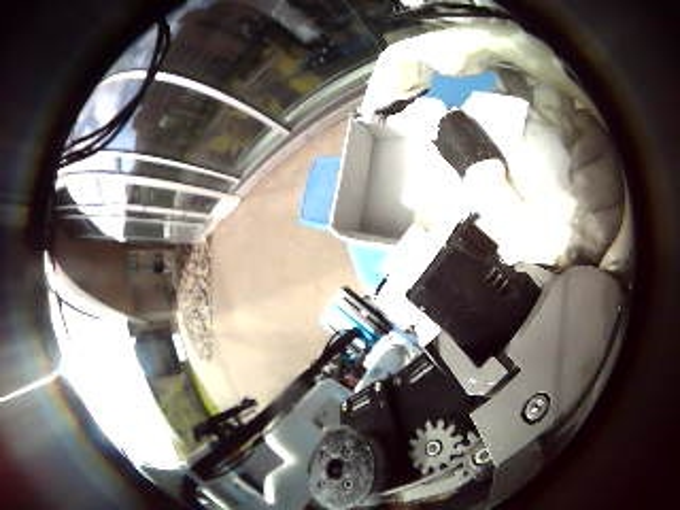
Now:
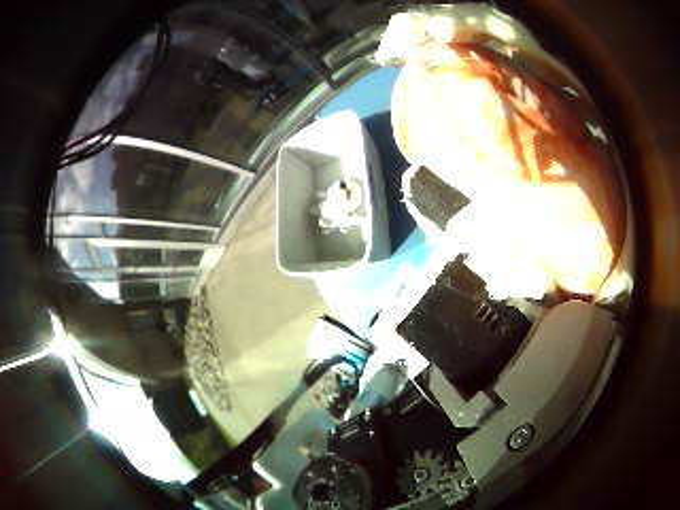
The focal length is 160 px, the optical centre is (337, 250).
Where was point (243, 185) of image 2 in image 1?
[274, 141]
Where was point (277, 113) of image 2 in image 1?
[324, 78]
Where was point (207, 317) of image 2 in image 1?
[207, 265]
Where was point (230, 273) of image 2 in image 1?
[241, 226]
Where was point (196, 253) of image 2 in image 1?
[210, 201]
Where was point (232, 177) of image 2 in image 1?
[265, 130]
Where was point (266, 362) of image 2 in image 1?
[259, 319]
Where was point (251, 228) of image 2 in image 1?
[273, 185]
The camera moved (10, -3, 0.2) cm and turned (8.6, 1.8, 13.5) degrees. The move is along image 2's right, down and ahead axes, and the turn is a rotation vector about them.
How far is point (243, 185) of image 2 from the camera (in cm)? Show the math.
Match in image 1: (274, 141)
Lens distortion: too large to triangulate
Estimated depth ~ 171.4 cm
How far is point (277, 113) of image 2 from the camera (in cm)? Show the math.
Match in image 1: (324, 78)
Lens distortion: too large to triangulate
Estimated depth ~ 127.3 cm
